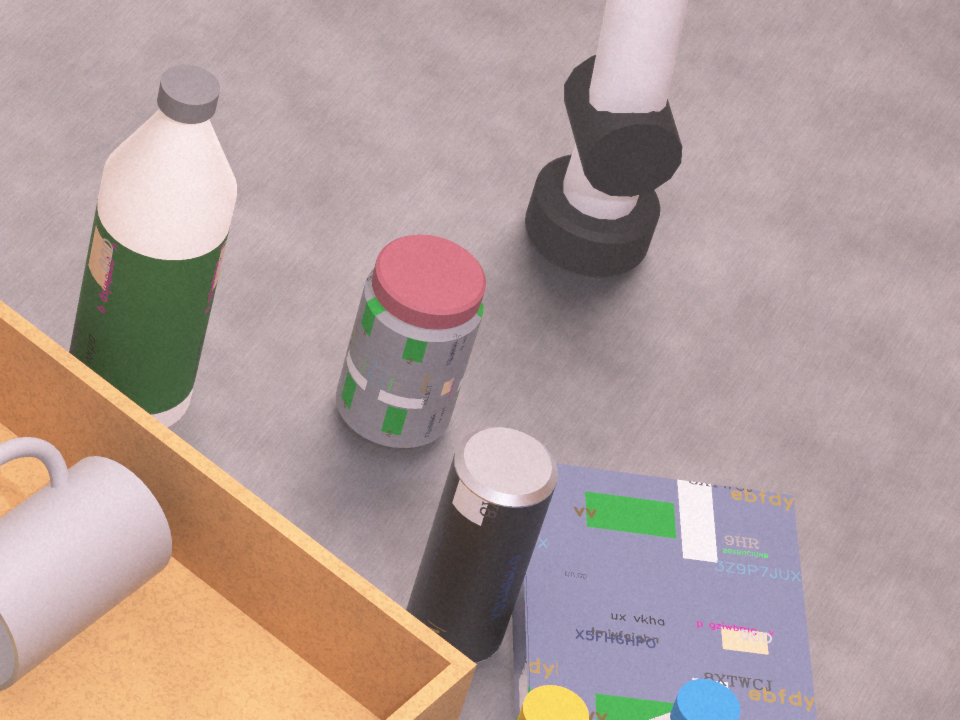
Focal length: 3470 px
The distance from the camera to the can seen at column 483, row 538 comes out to 1.73 m.
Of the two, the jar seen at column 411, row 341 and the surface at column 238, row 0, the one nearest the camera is the jar seen at column 411, row 341.
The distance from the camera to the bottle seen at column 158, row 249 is 1.77 m.
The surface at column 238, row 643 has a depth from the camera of 1.78 m.
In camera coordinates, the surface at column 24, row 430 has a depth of 1.84 m.
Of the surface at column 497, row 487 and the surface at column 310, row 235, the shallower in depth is the surface at column 497, row 487.
